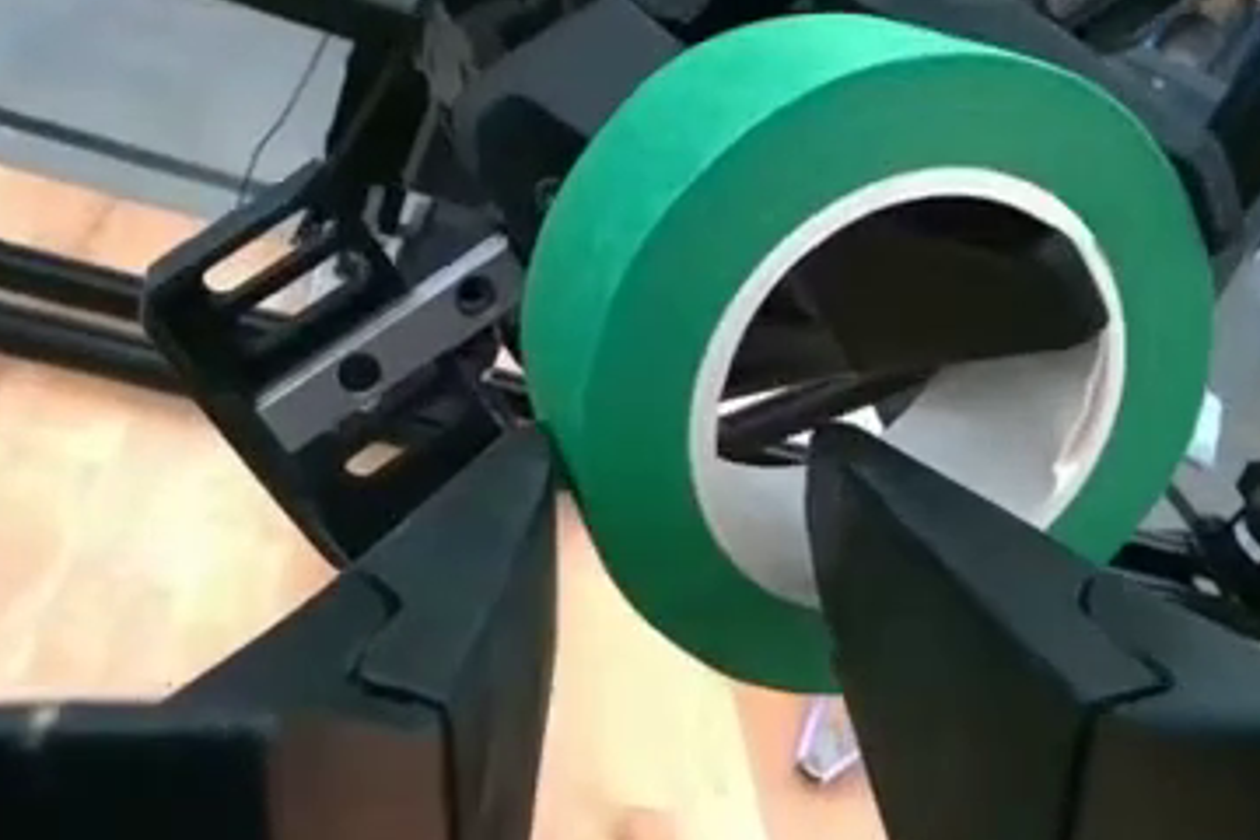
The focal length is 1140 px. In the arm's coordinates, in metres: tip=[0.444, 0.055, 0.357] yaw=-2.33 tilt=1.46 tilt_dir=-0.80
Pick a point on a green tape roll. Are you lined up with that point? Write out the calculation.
Green tape roll: at (866, 323)
Going straight down, the gripper lands at: (677, 460)
Error right in the picture ≈ 0.017 m
Error up in the picture ≈ 0.014 m
Picture right, in the arm's axes = (cos(yaw), sin(yaw)) = (cos(-2.33), sin(-2.33)) = (-0.688, -0.725)
Picture up, in the arm's axes = (-sin(yaw), cos(yaw)) = (0.725, -0.688)
Move = error right · picture right + error up · picture up = 0.017 · (-0.688, -0.725) + 0.014 · (0.725, -0.688) = (-0.002, -0.022) m
Target = tip + move = (0.444, 0.055) + (-0.002, -0.022) = (0.442, 0.033) m
Length of the move = √((-0.002)² + (-0.022)²) = 0.022 m
Lined up (within 0.02 m)? 0.022 ≥ 0.02, so no
